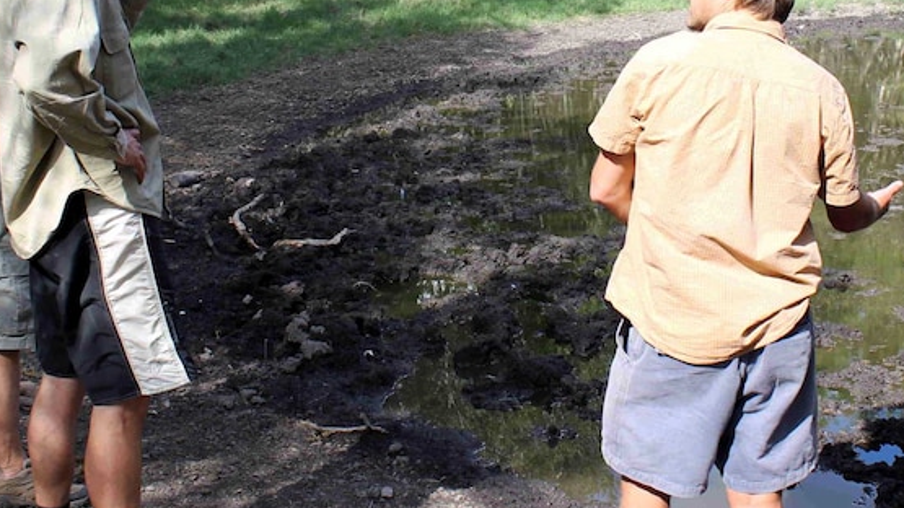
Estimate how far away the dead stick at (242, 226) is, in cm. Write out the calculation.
Endpoints: (256, 196), (257, 252)
Actual size ≈ 34.2 cm
Apparent size = √((257 − 256)² + (252 − 196)²) = 56 px
Focal length ≈ 1220 px
Depth = focal length × actual size ÷ apparent size = 1220 × 34.2 ÷ 56 = 745.1 cm
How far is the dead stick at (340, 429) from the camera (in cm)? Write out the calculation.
Endpoints: (309, 428), (381, 425)
Actual size ≈ 28.6 cm
Apparent size = √((381 − 309)² + (428 − 425)²) = 72 px
Depth = focal length × actual size ÷ apparent size = 1220 × 28.6 ÷ 72 = 484.6 cm
